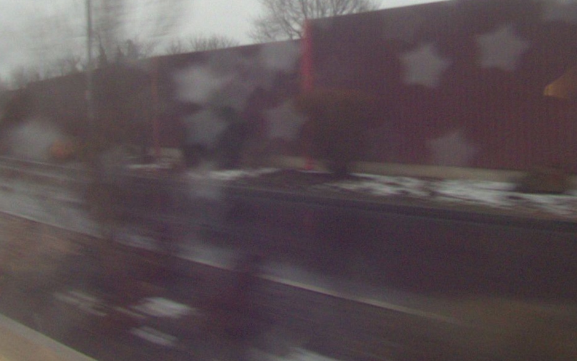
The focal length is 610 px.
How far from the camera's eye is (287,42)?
13.7m

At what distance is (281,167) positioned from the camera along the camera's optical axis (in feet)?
46.4

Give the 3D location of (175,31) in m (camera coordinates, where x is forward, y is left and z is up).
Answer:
(4.80, 0.91, 1.17)

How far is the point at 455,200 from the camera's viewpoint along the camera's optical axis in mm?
9462

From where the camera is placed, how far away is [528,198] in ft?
30.9

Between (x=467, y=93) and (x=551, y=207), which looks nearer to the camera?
(x=551, y=207)

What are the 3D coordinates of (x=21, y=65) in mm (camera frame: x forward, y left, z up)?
(4238, 1928, 795)

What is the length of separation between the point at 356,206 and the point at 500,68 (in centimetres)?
359

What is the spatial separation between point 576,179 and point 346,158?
3733mm

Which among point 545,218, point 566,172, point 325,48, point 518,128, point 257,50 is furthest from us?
point 257,50

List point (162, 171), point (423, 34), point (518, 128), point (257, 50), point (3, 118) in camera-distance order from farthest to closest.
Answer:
point (3, 118) > point (257, 50) > point (423, 34) > point (518, 128) > point (162, 171)

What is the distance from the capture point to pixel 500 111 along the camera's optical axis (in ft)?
35.5

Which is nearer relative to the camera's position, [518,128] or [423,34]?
[518,128]

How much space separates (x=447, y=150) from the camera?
11575 mm

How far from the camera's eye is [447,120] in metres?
11.5

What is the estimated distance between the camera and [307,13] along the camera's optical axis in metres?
13.4

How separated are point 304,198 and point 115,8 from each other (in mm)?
6431

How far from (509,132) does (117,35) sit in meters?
8.13

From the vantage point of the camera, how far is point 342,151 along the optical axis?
37.7ft

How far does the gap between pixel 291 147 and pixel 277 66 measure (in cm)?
185

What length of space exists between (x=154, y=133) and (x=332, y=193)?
6224mm

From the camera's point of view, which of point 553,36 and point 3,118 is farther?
point 3,118

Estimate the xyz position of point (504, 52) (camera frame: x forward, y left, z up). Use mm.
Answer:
(10698, -3709, 2158)
